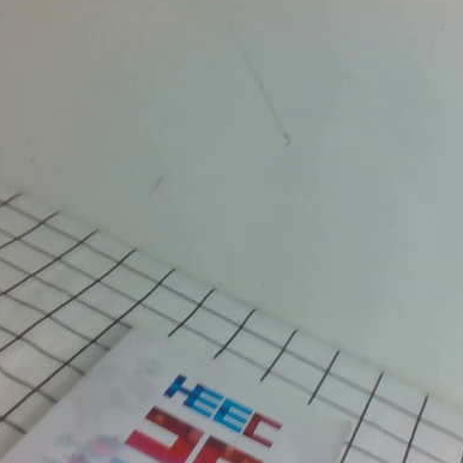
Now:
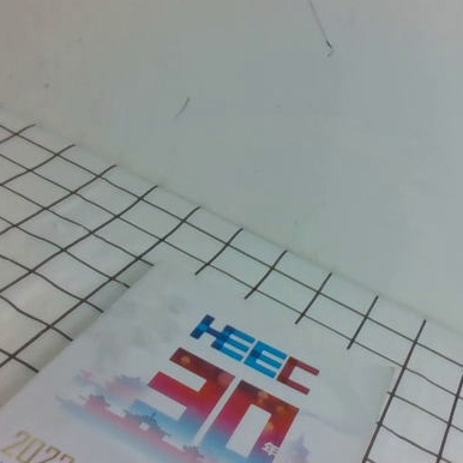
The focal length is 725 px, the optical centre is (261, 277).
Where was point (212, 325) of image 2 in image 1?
[184, 384]
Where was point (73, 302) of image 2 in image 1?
[57, 366]
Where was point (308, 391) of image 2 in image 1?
[271, 444]
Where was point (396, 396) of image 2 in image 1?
[353, 446]
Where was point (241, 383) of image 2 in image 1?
[210, 438]
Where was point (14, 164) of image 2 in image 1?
[3, 233]
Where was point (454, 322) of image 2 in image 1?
[407, 374]
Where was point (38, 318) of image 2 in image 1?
[25, 382]
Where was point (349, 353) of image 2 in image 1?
[310, 407]
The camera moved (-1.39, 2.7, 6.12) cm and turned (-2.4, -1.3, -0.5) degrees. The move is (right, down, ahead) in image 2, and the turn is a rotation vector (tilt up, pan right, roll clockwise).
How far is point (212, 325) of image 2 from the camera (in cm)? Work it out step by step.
Same point in image 1: (184, 384)
Lens distortion: small
Corrected for the turn = (184, 384) rotated by (2.4, 1.3, 0.5) degrees = (200, 352)
Shift in y = 352 - 325 = 27 px
Pixels from centre = 352 - 277 = 75 px
Depth = (focal length × move down - pixels from centre × move ahead) / shift = (725 × 2.7 - 75 × 6.12) / 27 = (1957.5 - 459) / 27 = 1498.5 / 27 = 55.5 cm
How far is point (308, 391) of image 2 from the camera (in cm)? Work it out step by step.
Same point in image 1: (271, 444)
Lens distortion: small
Corrected for the turn = (271, 444) rotated by (2.4, 1.3, 0.5) degrees = (286, 413)
Shift in x = 286 - 308 = -22 px
Pixels from centre = 286 - 261 = 25 px
Depth = (focal length × move right - pixels from centre × move ahead) / shift = (725 × (-1.39) - 25 × 6.12) / (-22) = (-1007.75 - 153) / (-22) = -1160.75 / (-22) = 52.8 cm
